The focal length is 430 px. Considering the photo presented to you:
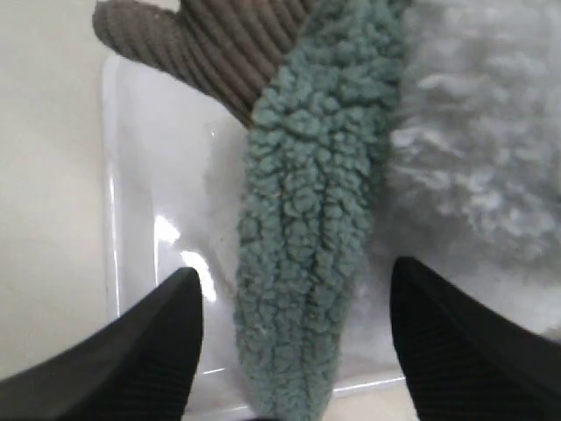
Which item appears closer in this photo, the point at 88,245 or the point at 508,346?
the point at 508,346

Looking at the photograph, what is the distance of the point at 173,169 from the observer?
0.22 m

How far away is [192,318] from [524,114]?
0.09 metres

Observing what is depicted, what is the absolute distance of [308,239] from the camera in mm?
107

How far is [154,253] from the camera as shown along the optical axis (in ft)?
0.68

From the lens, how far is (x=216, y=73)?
0.10m

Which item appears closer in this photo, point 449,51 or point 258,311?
point 449,51

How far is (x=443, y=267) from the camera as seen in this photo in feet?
0.39

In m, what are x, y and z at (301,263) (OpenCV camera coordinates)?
(0.006, 0.018, 0.111)

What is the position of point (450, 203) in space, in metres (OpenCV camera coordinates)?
(0.036, 0.002, 0.091)

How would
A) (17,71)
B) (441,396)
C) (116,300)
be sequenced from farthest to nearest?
(17,71) > (116,300) > (441,396)

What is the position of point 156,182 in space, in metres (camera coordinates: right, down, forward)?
(-0.062, -0.005, 0.218)

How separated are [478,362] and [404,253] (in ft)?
0.16

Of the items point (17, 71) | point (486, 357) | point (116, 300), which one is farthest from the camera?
point (17, 71)

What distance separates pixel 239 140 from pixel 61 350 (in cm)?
12.8

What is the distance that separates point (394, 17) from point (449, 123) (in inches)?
1.02

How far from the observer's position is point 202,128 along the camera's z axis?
0.23 metres

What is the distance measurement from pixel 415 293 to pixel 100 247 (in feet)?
0.50

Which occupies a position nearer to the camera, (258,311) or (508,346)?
(508,346)

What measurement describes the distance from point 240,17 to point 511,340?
0.271 feet

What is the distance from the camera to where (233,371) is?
0.19 meters

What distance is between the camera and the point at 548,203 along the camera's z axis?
8.1cm

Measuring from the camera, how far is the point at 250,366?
5.50 inches
